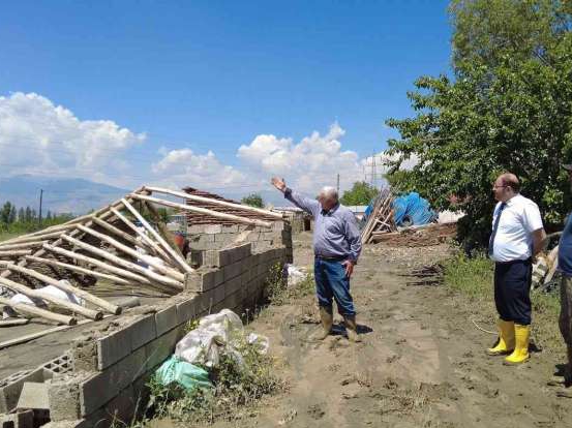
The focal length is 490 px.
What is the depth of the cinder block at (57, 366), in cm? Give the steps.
Edge pixels: (43, 370), (72, 360)
Actual size: about 23.9 cm
Apparent size = sqrt((72 - 43)^2 + (370 - 360)^2) = 31 px
Depth = focal length * actual size / apparent size = 490 * 23.9 / 31 = 377.8 cm
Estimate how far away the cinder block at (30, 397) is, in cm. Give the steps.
Edge pixels: (17, 402), (49, 402)
Actual size: about 21.9 cm
Apparent size = 49 - 17 = 32 px
Depth = focal length * actual size / apparent size = 490 * 21.9 / 32 = 335.3 cm
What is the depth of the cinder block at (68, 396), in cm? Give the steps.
Edge pixels: (73, 372), (73, 419)
Actual size: about 29.4 cm
Apparent size = 419 - 372 = 47 px
Depth = focal length * actual size / apparent size = 490 * 29.4 / 47 = 306.5 cm
